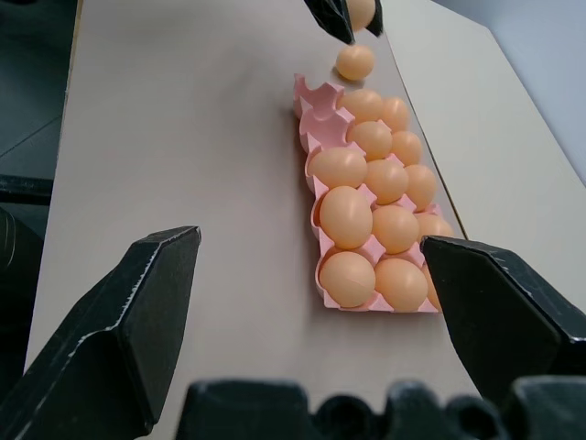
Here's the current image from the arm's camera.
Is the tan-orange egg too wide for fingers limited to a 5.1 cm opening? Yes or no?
no
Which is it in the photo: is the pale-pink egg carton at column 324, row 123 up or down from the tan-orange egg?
up
